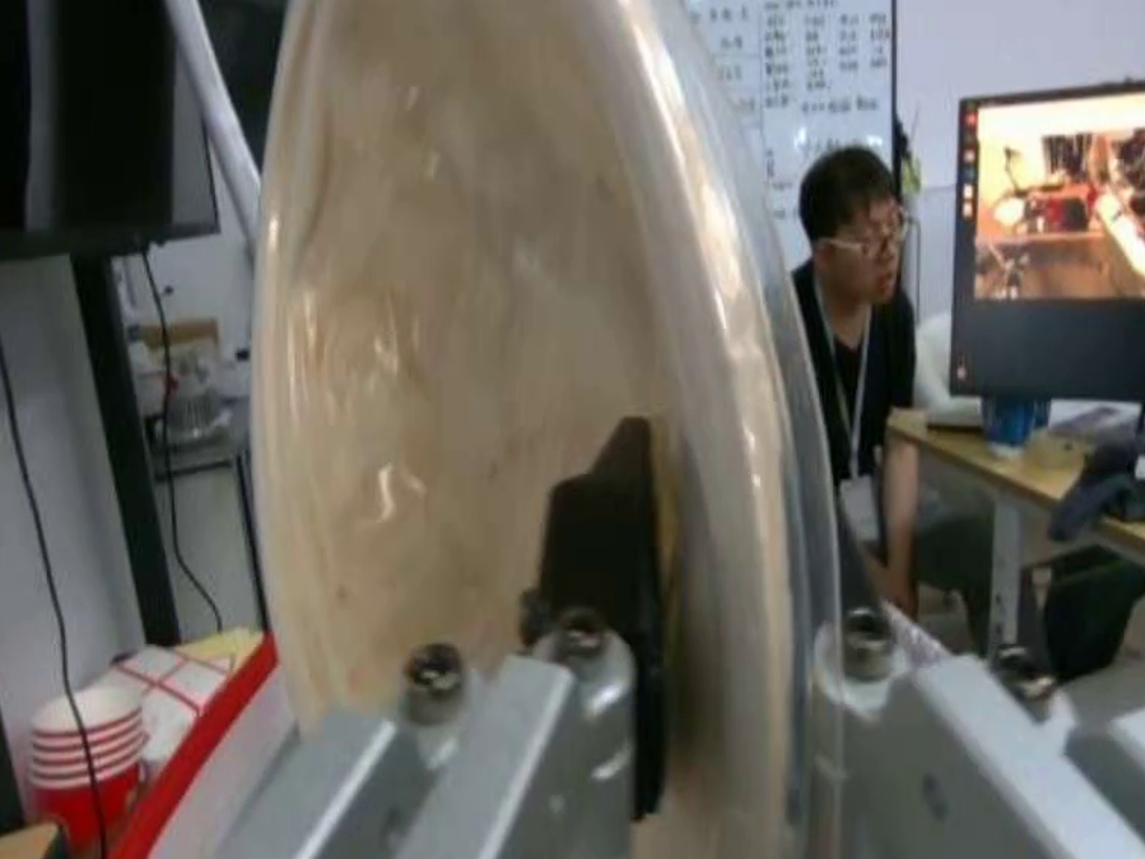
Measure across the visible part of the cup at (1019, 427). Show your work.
Physical size ≈ 9.8 cm
Opposite edges: (985, 427), (1041, 427)
Size in the image = 1041 - 985 = 56 px
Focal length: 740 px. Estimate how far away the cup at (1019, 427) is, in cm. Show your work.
Depth = focal length × physical size / size in the image = 740 × 9.8 / 56 = 129.5 cm
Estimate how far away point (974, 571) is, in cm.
131.5
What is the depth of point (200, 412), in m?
1.636
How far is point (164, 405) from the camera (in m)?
1.549
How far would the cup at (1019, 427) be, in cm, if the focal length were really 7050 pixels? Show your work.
Depth = focal length × physical size / size in the image = 7050 × 9.8 / 56 = 1233.8 cm
